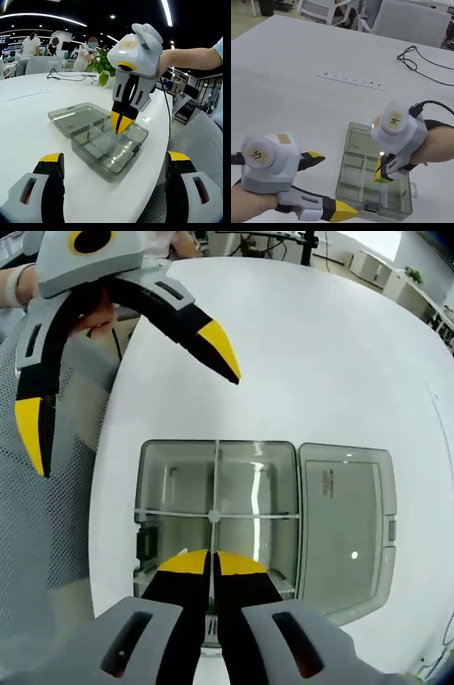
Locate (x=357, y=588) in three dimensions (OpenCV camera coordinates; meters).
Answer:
(0.124, 0.119, 0.126)

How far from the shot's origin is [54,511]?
0.163 meters

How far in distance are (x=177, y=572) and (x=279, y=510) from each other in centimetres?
11.2

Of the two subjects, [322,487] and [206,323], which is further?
[322,487]

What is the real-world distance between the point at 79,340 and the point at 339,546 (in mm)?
355

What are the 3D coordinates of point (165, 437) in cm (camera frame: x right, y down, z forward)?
(-6.1, -2.1, 19.4)

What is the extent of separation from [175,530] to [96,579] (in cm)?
11.3

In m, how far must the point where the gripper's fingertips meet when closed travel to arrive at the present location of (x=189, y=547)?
0.050

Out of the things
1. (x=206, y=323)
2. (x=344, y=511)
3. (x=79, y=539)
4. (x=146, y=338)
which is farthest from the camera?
(x=146, y=338)

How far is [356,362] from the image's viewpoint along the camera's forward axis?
0.757 ft

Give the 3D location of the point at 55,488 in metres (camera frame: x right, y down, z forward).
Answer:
(-0.199, 0.035, 0.167)

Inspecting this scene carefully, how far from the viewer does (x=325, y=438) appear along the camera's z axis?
19.4cm

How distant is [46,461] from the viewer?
0.083m

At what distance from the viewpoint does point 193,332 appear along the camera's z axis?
0.113 meters

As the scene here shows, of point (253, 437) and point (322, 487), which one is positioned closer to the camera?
point (322, 487)

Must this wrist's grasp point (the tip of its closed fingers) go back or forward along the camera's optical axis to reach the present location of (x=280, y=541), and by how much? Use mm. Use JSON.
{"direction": "forward", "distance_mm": 32}

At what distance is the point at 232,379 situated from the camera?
134 millimetres

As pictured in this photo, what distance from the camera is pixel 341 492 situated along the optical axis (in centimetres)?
15.1

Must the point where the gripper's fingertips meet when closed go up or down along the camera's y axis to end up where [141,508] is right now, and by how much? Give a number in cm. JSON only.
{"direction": "up", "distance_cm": 2.9}

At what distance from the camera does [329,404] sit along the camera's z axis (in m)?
0.206

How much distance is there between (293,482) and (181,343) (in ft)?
0.432

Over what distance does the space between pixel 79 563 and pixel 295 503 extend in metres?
0.264

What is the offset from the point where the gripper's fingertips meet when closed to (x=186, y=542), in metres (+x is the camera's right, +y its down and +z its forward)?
(-0.030, 0.011, 0.040)

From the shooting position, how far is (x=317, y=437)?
194mm

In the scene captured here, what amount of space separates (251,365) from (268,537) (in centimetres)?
19.0

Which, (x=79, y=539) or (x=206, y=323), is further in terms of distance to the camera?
(x=79, y=539)

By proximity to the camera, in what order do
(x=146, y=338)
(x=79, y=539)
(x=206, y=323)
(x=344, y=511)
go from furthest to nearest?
(x=146, y=338) → (x=79, y=539) → (x=344, y=511) → (x=206, y=323)
